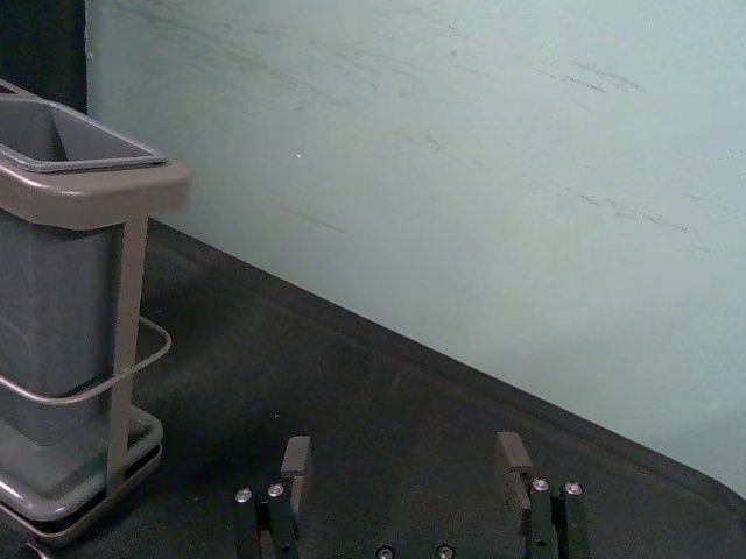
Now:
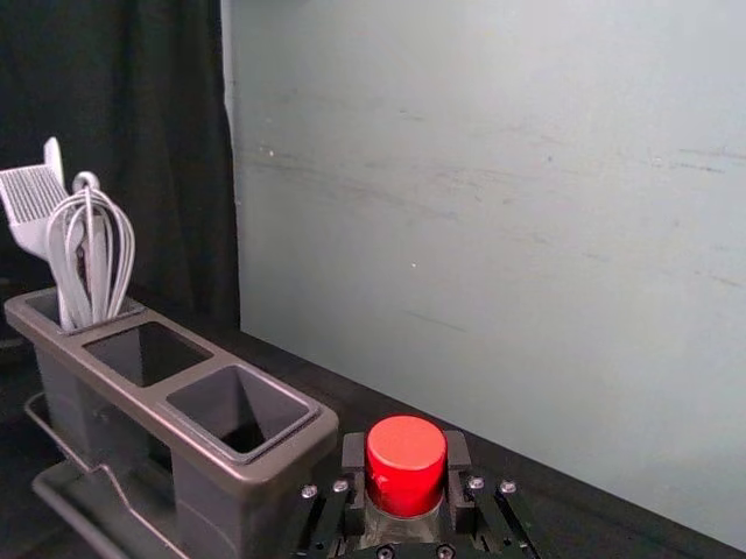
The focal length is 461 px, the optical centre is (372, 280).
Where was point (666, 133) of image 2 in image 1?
[564, 43]
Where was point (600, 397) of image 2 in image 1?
[465, 306]
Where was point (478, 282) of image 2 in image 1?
[364, 180]
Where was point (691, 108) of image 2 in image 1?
[590, 21]
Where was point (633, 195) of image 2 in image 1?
[525, 104]
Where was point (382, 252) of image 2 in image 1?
[265, 137]
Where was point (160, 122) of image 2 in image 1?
out of view
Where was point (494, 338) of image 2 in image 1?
[373, 242]
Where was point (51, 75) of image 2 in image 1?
out of view
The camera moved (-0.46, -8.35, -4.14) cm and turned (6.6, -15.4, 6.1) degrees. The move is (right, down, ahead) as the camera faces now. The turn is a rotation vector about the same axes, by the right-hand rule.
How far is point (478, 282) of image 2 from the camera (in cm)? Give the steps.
In image 1: (364, 180)
Lens distortion: small
Without the rotation = (364, 180) rotated by (-6.6, 15.4, -6.1) degrees = (481, 227)
Parallax in y = 227 − 282 = -55 px
Pixels from centre = 227 − 280 = -53 px
Depth = (focal length × move down − pixels from centre × move ahead) ÷ parallax = (461 × (-8.35) − (-53) × (-4.14)) ÷ (-55) = (-3849.35 − 219.42) ÷ (-55) = -4068.77 ÷ (-55) = 74.0 cm
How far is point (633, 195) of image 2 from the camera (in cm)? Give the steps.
In image 1: (525, 104)
Lens distortion: small
Without the rotation = (525, 104) rotated by (-6.6, 15.4, -6.1) degrees = (650, 121)
Parallax in y = 121 − 195 = -74 px
Pixels from centre = 121 − 280 = -159 px
Depth = (focal length × move down − pixels from centre × move ahead) ÷ parallax = (461 × (-8.35) − (-159) × (-4.14)) ÷ (-74) = (-3849.35 − 658.26) ÷ (-74) = -4507.61 ÷ (-74) = 60.9 cm
